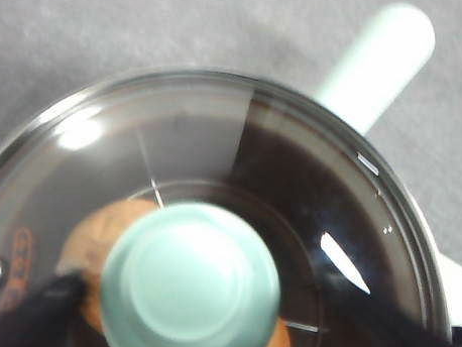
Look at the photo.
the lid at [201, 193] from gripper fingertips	0.06 m
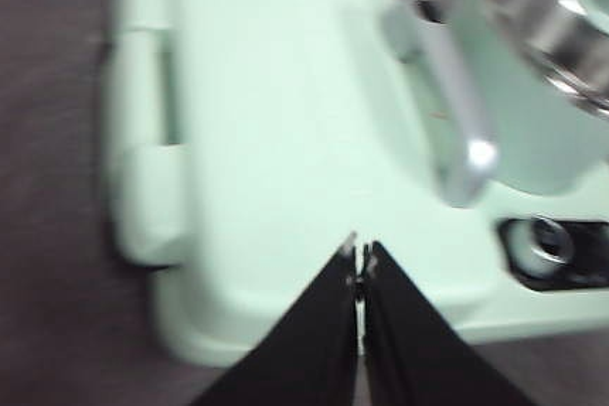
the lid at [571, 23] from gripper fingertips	0.34 m
